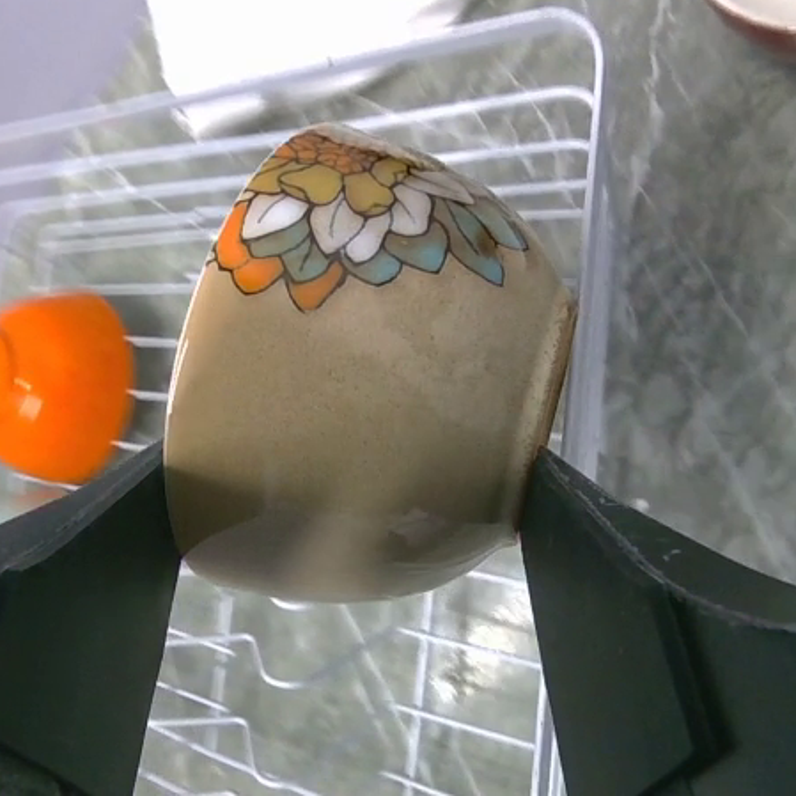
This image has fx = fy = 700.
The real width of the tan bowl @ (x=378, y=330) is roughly 2.7 inches.
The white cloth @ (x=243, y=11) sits 14.6 inches from the camera.
